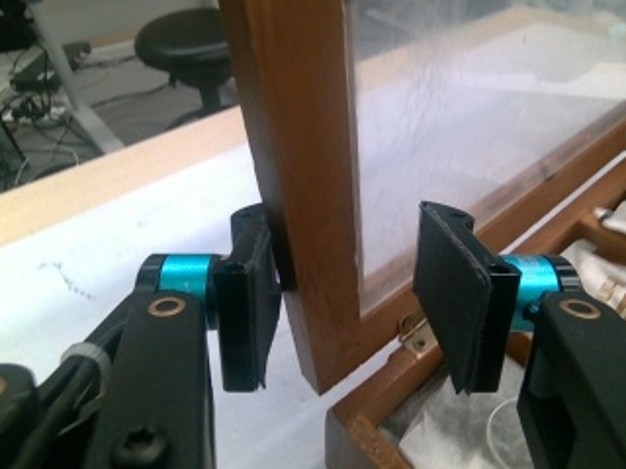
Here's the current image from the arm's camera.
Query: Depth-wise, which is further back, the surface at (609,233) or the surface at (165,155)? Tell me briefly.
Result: The surface at (165,155) is the farther one.
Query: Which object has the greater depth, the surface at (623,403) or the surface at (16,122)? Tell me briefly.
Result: The surface at (16,122), I'd say.
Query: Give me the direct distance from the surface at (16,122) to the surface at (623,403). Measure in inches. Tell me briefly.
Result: About 73.9 inches.
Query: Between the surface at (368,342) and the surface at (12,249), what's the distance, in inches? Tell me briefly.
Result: Around 8.6 inches, point to point.
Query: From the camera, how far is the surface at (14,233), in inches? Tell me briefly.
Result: Estimated at 9.8 inches.
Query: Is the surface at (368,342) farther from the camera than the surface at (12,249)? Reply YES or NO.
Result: NO
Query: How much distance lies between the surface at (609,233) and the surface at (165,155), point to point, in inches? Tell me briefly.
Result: roughly 10.9 inches
